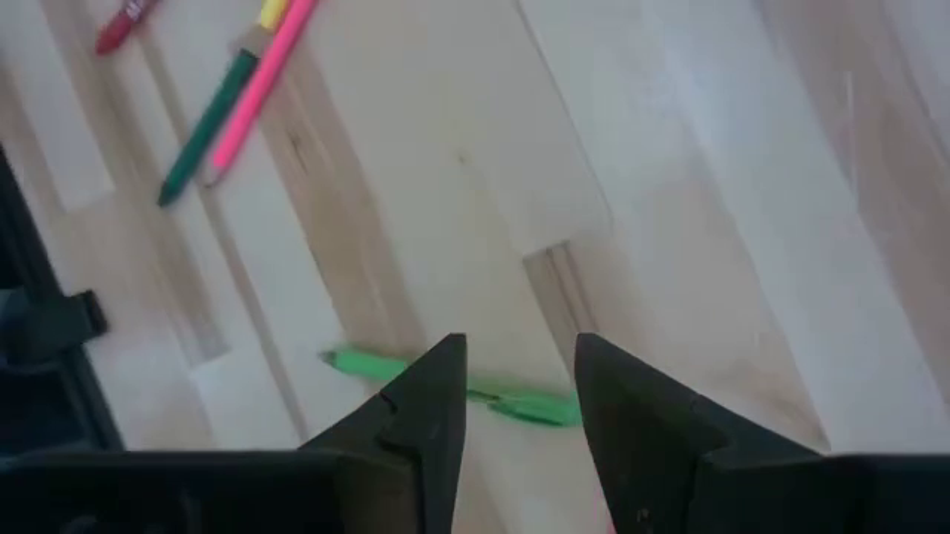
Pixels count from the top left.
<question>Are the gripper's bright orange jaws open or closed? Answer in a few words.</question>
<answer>Open, but they're black.</answer>
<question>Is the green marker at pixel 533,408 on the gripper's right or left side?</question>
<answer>right</answer>
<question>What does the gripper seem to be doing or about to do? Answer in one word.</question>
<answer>Grasping</answer>
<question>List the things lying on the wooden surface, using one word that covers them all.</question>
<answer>Stationery</answer>
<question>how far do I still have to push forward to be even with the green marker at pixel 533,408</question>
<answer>0.080 m</answer>
